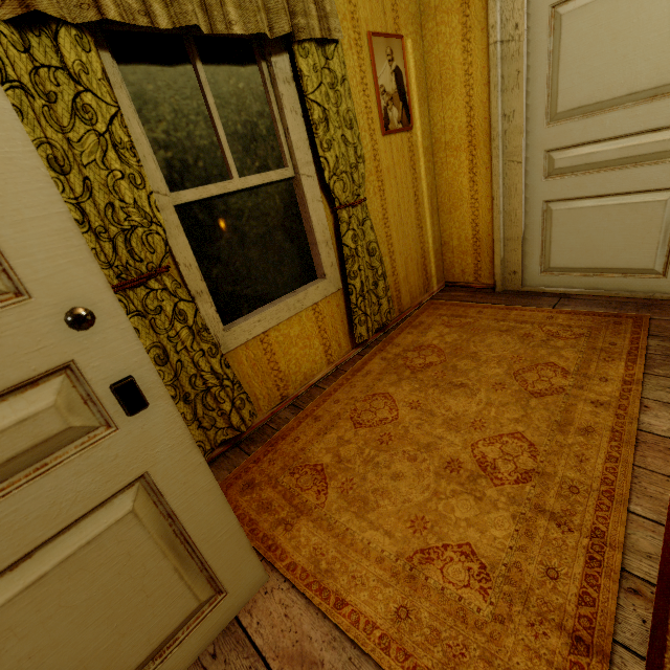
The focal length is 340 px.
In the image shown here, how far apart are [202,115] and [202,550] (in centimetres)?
200

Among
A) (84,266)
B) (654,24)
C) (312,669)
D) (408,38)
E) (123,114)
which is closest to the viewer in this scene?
(84,266)

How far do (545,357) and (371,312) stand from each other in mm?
1237

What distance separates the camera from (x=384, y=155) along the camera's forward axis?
2.67 meters

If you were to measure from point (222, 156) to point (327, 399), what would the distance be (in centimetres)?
161

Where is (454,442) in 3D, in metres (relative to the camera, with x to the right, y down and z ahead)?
(0.62, 0.55, 1.73)

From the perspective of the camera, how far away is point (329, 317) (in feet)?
8.28

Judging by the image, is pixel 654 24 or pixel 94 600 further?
pixel 654 24

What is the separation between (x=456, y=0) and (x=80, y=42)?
8.67 feet

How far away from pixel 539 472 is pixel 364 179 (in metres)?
2.10

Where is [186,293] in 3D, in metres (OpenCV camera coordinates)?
(-0.74, -0.21, 1.68)

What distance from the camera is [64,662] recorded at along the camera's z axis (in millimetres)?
860

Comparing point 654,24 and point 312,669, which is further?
point 654,24

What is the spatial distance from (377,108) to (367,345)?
6.03 feet

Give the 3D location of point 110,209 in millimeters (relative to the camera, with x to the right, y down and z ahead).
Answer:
(-934, -520, 1394)

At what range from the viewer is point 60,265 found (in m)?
0.73

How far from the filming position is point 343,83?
2088 millimetres

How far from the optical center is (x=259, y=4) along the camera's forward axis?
1618 mm

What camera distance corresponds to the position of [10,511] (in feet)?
2.42

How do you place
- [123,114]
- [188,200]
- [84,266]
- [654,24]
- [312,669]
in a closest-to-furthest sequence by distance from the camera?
[84,266]
[312,669]
[123,114]
[188,200]
[654,24]

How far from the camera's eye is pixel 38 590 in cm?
80

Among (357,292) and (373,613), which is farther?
(357,292)

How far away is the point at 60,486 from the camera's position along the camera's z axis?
2.60 ft
